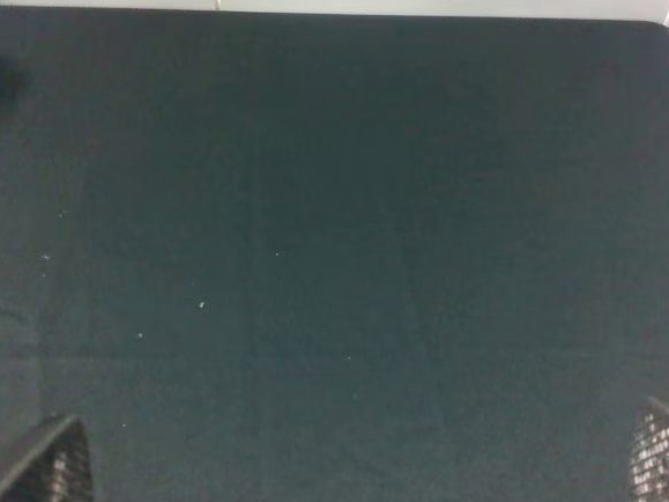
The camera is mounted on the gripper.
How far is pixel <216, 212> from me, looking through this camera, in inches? Somewhere near 19.2 inches.
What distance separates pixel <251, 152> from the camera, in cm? 52.8 centimeters, roughly.
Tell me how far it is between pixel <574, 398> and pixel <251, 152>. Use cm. Looks like 28.3 centimeters.
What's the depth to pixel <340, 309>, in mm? It's roughly 441 millimeters from the lens.
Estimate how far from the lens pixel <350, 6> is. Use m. About 0.640 meters.
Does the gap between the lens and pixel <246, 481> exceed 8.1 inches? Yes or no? yes
